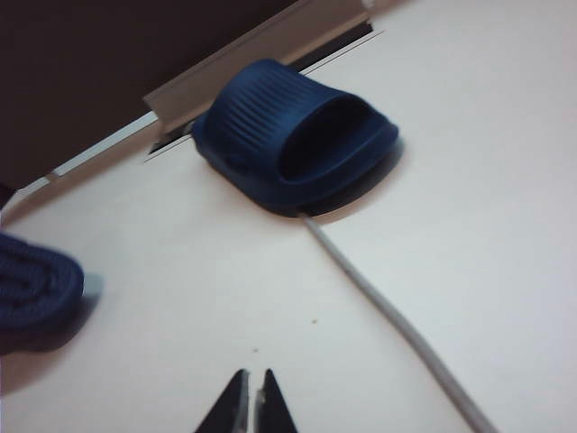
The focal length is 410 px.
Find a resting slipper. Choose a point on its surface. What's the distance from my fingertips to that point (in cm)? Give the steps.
Where the fingertips would meet: pixel (255, 374), depth ≈ 9.6 cm
Resting slipper: pixel (41, 280), depth ≈ 37.7 cm
Forward = object depth − fingertip depth = 37.7 − 9.6 = 28.1 cm
Right of the fingertips ≈ -22.2 cm
Down from the fingertips ≈ 2.2 cm
Distance = √(forward² + right² + down²) = √(28.1² + (-22.2)² + 2.2²) = 35.9 cm
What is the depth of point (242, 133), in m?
0.335
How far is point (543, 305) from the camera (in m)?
0.183
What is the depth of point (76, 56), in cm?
65.3
